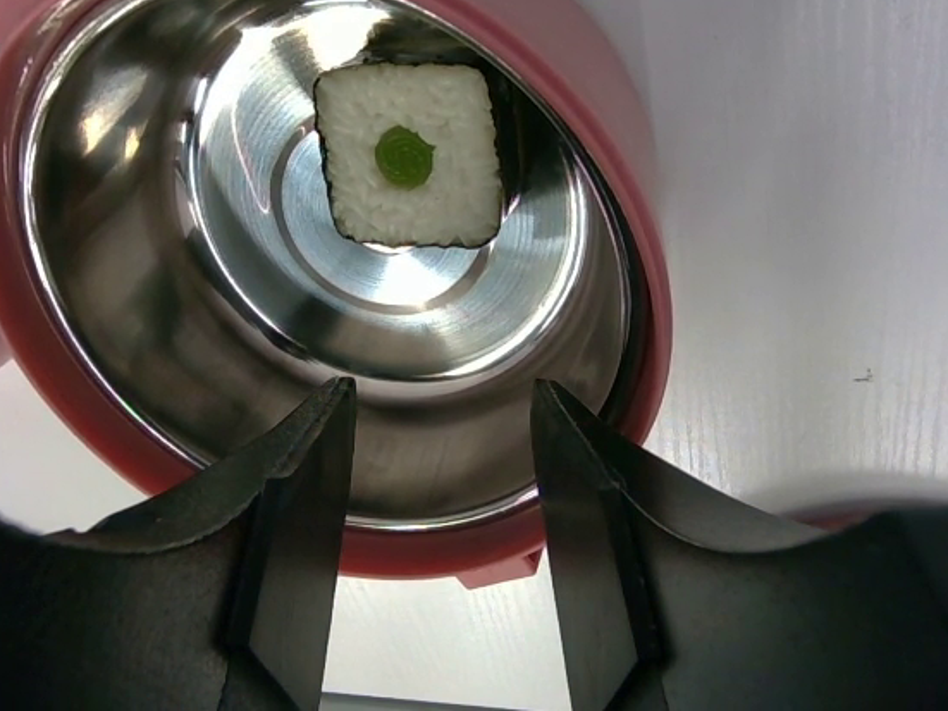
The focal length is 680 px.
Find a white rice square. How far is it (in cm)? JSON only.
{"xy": [439, 100], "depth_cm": 14.0}
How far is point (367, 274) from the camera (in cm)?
19.5
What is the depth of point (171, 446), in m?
0.175
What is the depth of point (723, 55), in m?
0.149
